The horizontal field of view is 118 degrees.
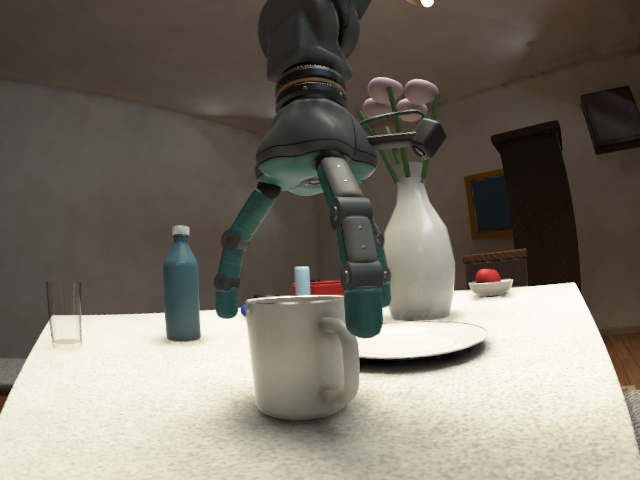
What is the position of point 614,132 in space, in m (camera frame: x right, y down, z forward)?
(2.991, -1.092, 1.992)

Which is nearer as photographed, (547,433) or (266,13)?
(547,433)

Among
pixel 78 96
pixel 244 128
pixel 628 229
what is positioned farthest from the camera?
pixel 244 128

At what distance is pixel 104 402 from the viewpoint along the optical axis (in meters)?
0.207

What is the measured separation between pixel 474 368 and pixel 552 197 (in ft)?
8.610

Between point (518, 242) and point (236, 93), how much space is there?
11.628 feet

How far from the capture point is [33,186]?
233.7cm

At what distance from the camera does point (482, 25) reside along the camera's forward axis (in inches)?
88.26

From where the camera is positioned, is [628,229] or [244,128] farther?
[244,128]

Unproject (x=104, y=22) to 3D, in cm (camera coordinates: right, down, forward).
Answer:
(-197.9, -199.8, 185.3)

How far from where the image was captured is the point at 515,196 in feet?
7.759

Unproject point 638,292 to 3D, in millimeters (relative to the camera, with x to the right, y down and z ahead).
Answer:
(3363, 554, 1993)

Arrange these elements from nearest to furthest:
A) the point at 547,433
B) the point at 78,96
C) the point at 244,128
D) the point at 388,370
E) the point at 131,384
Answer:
the point at 547,433
the point at 131,384
the point at 388,370
the point at 78,96
the point at 244,128

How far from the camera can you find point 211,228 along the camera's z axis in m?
3.989

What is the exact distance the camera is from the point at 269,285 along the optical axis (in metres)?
4.563

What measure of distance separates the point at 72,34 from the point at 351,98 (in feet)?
11.218

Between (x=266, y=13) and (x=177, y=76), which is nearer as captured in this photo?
(x=266, y=13)

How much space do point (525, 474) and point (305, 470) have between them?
0.401 ft

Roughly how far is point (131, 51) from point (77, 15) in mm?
762

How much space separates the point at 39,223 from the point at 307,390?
147.09 inches

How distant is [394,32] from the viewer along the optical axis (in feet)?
8.243

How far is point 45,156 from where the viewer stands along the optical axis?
244.2cm

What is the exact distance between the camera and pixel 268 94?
11.786 feet
